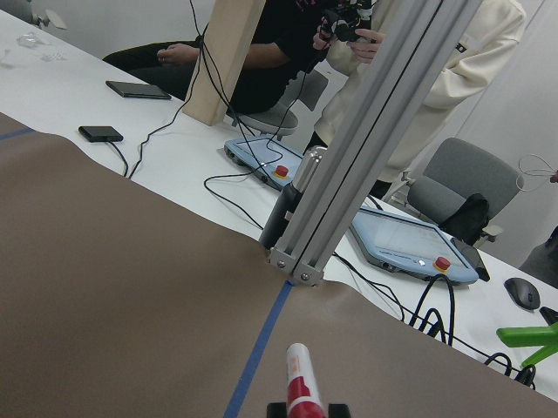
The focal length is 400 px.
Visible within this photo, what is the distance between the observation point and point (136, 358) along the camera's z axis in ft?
1.051

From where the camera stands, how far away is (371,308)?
0.507 m

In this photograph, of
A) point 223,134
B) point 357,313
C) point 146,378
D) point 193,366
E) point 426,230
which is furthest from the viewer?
point 223,134

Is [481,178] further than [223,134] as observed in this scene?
Yes

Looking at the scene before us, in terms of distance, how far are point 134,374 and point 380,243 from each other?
2.109 ft

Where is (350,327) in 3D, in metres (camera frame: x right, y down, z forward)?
(0.082, 0.134, 0.461)

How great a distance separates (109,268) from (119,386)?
0.127 m

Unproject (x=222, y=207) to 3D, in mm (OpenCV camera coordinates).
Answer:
(-109, -6, 786)

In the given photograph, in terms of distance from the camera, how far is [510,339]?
68.0cm

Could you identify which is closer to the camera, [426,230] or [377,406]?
[377,406]

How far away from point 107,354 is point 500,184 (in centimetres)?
202.8

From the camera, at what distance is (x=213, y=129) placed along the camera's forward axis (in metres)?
1.114

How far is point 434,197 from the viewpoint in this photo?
2.078m

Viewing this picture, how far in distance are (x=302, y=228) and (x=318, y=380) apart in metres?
0.166

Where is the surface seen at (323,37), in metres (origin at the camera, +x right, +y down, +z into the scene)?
(0.127, -0.488, 1.140)

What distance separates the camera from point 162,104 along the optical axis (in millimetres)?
1118

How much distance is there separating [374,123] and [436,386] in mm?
289

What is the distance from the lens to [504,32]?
112.2 centimetres

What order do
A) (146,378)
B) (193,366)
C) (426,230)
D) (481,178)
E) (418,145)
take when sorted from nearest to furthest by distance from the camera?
(146,378)
(193,366)
(426,230)
(418,145)
(481,178)

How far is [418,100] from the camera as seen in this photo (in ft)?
1.286

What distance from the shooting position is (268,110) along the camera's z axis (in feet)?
5.218

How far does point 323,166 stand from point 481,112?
1.999 metres

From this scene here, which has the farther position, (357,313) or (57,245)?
(357,313)
